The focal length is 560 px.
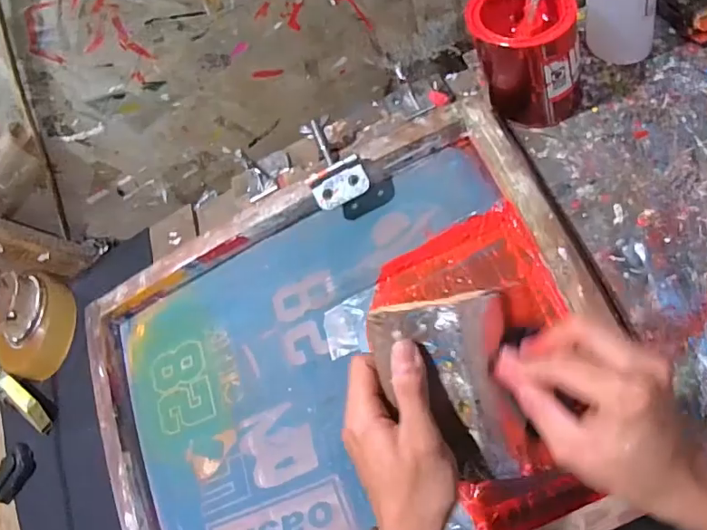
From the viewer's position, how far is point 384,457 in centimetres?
32.1

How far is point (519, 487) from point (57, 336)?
0.64m

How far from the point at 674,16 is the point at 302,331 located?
23.55 inches

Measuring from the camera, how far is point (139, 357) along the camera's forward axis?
26.38 inches

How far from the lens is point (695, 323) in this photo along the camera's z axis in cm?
44.9

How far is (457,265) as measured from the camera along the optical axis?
0.56 metres

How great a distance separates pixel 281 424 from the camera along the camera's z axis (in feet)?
1.83

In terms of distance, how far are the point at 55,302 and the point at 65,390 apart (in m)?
0.12

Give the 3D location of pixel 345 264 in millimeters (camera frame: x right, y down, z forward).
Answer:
(-8, -1, 604)

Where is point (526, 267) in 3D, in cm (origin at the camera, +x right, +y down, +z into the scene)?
(16.9, 0.2, 53.2)

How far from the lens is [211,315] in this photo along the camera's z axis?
2.150ft

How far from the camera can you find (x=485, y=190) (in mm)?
583

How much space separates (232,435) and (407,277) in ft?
0.83

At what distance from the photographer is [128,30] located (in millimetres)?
529

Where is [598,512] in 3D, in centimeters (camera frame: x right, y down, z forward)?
(19.1, 19.4, 37.9)

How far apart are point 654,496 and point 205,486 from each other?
467 mm

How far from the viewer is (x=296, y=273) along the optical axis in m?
0.63
